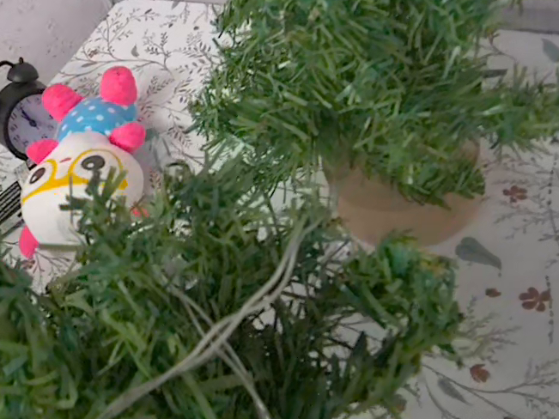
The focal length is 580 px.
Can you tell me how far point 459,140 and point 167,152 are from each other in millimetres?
342

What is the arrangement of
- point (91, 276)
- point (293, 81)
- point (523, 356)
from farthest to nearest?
point (523, 356), point (293, 81), point (91, 276)

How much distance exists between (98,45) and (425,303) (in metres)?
0.690

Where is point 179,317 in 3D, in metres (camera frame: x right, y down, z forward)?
(-0.027, 0.026, 0.151)

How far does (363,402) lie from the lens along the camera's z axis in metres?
0.207

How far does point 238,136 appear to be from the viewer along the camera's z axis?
0.340 metres

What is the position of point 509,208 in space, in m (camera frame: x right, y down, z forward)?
(0.158, -0.001, 0.482)

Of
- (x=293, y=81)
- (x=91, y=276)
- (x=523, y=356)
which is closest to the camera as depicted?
(x=91, y=276)

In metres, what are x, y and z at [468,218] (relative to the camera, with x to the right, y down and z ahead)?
(0.131, 0.006, 0.479)

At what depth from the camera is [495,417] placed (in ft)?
1.325

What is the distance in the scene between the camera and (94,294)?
136mm

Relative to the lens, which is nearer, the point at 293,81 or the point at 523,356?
the point at 293,81

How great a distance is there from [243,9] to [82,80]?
451 mm

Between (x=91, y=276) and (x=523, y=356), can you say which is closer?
(x=91, y=276)

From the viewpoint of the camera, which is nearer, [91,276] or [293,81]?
[91,276]

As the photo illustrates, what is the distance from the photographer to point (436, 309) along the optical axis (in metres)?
0.204

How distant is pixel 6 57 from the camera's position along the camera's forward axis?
2.495 feet

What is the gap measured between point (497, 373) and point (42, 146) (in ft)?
1.451

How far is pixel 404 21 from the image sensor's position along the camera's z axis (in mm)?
291

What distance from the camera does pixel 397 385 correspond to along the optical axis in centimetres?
20.6

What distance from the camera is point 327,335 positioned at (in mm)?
221

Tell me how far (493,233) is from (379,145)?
18.2 cm

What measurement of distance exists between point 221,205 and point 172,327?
0.183ft
